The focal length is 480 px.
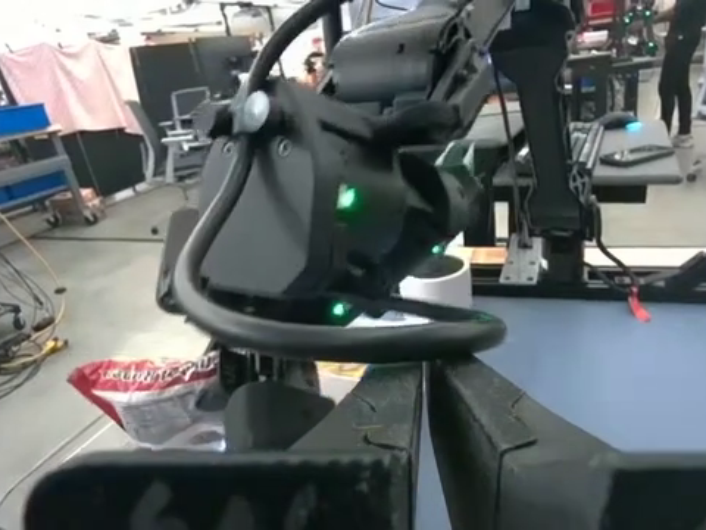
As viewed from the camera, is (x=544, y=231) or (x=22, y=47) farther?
(x=22, y=47)

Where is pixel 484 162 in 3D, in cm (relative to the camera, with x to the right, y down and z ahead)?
(28.3, -21.9, 100.8)

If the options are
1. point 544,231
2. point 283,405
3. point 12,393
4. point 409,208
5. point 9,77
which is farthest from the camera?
point 9,77

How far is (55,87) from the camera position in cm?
491.3

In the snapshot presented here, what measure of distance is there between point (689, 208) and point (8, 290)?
4571 millimetres

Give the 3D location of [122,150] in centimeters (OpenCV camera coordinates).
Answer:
(-244.5, -121.2, 519.6)

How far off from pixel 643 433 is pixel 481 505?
1.419 feet

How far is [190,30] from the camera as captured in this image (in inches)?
196.49

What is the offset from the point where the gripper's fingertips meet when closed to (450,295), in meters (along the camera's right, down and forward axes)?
(0.107, 0.018, 0.485)

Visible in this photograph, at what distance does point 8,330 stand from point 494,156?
3.058 m

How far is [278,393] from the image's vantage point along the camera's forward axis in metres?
0.233

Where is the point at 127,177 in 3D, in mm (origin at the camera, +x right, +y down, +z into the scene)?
(-2434, -944, 5273)

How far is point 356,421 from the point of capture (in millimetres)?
65

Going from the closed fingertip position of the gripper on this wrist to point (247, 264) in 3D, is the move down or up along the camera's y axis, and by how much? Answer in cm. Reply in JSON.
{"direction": "up", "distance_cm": 2.0}

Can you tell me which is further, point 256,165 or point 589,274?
point 589,274

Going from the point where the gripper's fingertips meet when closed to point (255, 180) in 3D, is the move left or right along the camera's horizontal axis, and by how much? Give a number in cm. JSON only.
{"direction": "left", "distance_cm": 5.1}

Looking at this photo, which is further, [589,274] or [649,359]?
[589,274]

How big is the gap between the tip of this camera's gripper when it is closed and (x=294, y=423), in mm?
138

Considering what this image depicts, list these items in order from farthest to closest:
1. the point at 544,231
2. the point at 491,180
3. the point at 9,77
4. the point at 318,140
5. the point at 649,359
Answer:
1. the point at 9,77
2. the point at 491,180
3. the point at 544,231
4. the point at 649,359
5. the point at 318,140

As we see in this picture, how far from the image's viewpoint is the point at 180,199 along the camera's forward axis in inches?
209.49

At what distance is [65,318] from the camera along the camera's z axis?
2.971 m

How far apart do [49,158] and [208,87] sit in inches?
61.26

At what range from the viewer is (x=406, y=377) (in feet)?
0.263

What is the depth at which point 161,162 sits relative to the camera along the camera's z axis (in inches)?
170.90

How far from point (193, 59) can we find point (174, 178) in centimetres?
122.9

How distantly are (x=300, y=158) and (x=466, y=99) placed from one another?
0.314 ft

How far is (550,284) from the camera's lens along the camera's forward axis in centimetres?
64.0
